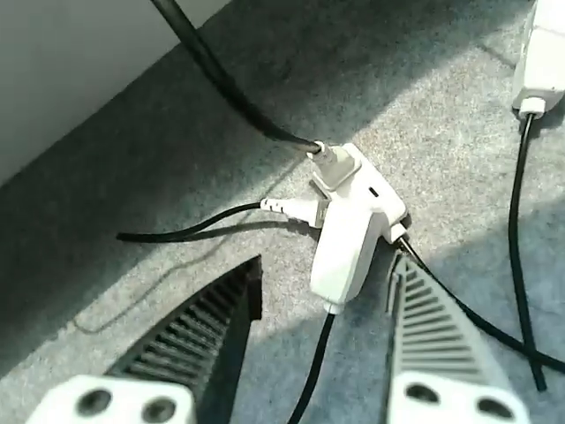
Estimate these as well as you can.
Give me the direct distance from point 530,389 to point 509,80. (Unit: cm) Approx. 15.0 cm.
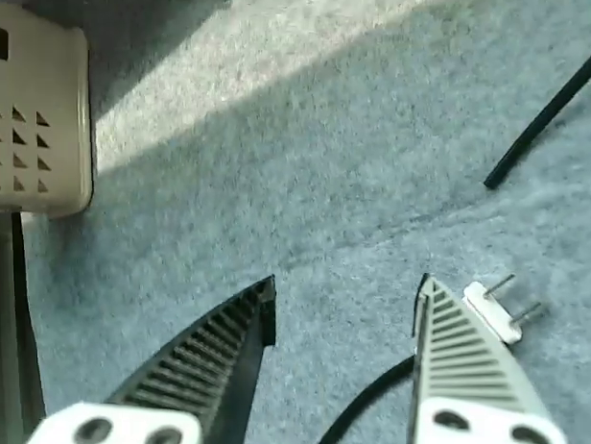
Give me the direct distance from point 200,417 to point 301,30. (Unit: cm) Approx. 19.6 cm.
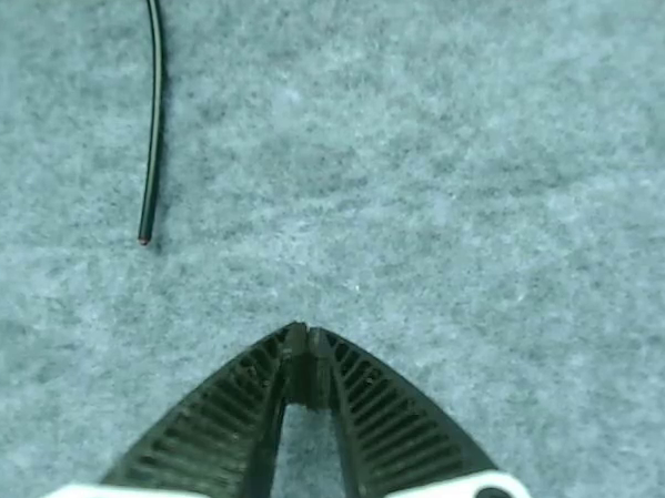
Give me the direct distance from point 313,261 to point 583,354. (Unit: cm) Approx. 7.1 cm.
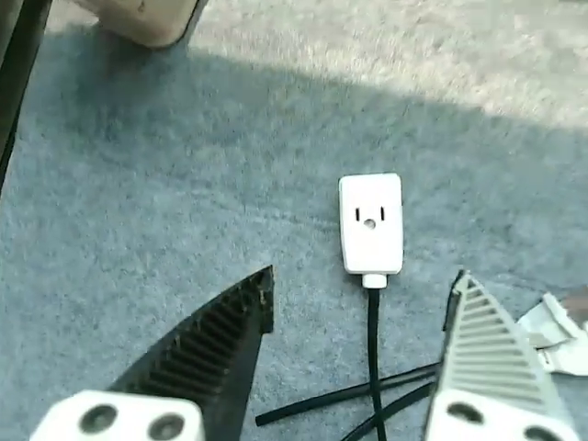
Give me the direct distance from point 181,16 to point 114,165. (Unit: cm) Approx. 10.2 cm.
